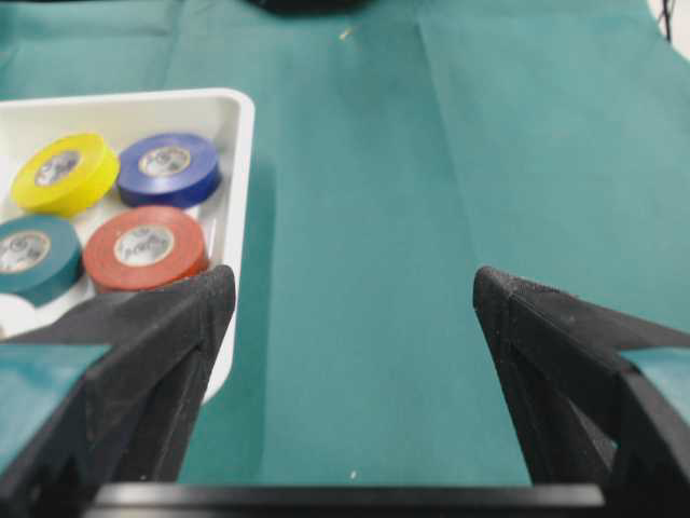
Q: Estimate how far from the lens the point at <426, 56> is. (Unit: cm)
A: It's 63.5cm away.
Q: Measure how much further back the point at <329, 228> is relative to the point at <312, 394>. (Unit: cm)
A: 9.8cm.
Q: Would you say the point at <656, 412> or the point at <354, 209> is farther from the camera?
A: The point at <354, 209>, I'd say.
